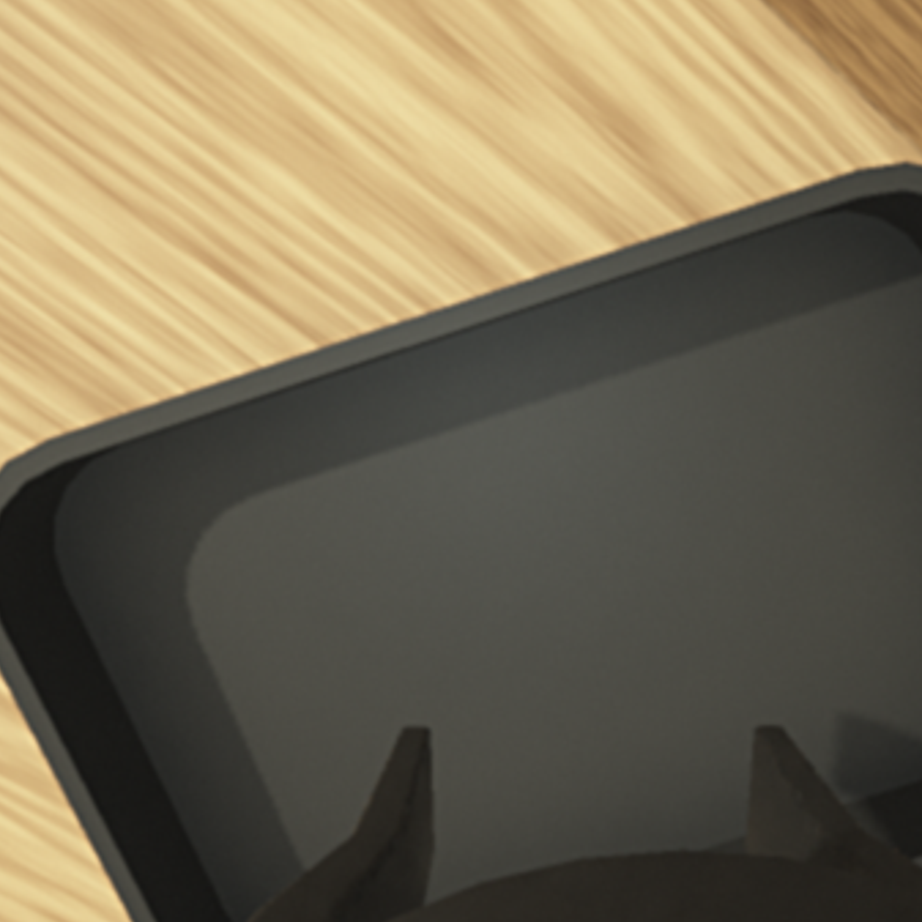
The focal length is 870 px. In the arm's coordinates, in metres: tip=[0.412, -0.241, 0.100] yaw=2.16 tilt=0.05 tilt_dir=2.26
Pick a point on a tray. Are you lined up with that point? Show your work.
Tray: pixel (570, 567)
Going straight down, the gripper lands at: (549, 606)
Gap right in the image ≈ 0.006 m
Gap up in the image ≈ 0.011 m
Image right, in the arm's axes = (cos(yaw), sin(yaw)) = (cos(2.16), sin(2.16)) = (-0.556, 0.831)
Image up, in the arm's axes = (-sin(yaw), cos(yaw)) = (-0.831, -0.556)
Move = gap right · image right + gap up · image up = 0.006 · (-0.556, 0.831) + 0.011 · (-0.831, -0.556) = (-0.012, -0.001) m
New position = tip + move = (0.412, -0.241) + (-0.012, -0.001) = (0.400, -0.242) m
Distance to move = √((-0.012)² + (-0.001)²) = 0.012 m
Lined up (within 0.02 m)? 0.012 < 0.02, so yes
